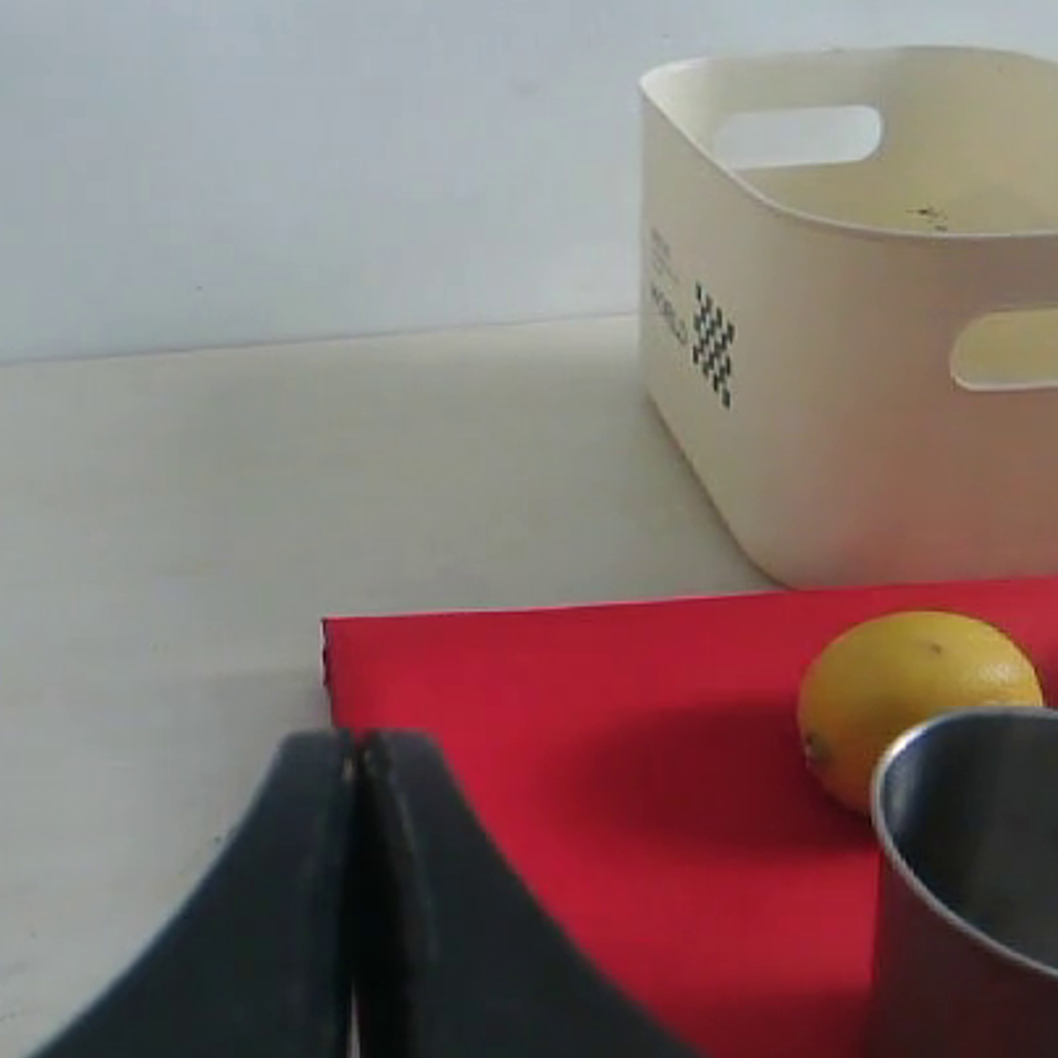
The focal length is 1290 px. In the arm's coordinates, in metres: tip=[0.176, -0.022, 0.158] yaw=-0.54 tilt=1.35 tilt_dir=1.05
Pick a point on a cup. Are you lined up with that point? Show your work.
Cup: pixel (1043, 935)
Going straight down, the gripper lands: below the picture
Error right in the picture ≈ 0.145 m
Error up in the picture ≈ 0.110 m
Picture right, in the arm's axes = (cos(yaw), sin(yaw)) = (cos(-0.54), sin(-0.54)) = (0.858, -0.514)
Picture up, in the arm's axes = (-sin(yaw), cos(yaw)) = (0.514, 0.858)
Move = error right × picture right + error up × picture up = 0.145 × (0.858, -0.514) + 0.110 × (0.514, 0.858) = (0.181, 0.020) m
Goal = tip + move = (0.176, -0.022) + (0.181, 0.020) = (0.357, -0.002) m
Distance to move = √(0.181² + 0.020²) = 0.182 m
Lined up (within 0.02 m)? 0.182 ≥ 0.02, so no
